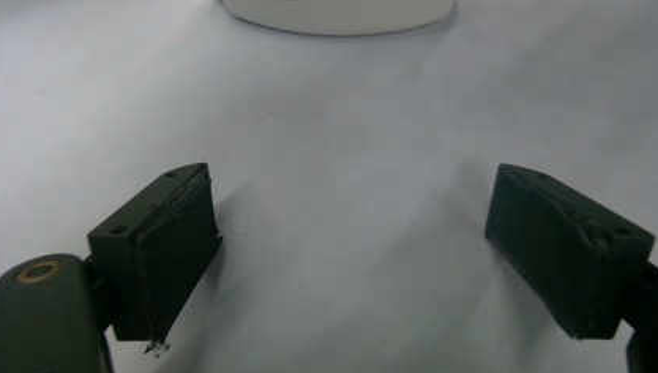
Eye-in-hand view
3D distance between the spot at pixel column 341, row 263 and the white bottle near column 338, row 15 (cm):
10
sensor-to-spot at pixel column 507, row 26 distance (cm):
14
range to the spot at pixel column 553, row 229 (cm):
7
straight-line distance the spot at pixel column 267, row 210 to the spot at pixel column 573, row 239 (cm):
8
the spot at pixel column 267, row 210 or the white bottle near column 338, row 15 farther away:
white bottle near column 338, row 15
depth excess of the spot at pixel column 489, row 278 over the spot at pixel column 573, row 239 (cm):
3
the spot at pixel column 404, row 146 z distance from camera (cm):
11
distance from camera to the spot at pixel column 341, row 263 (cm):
10
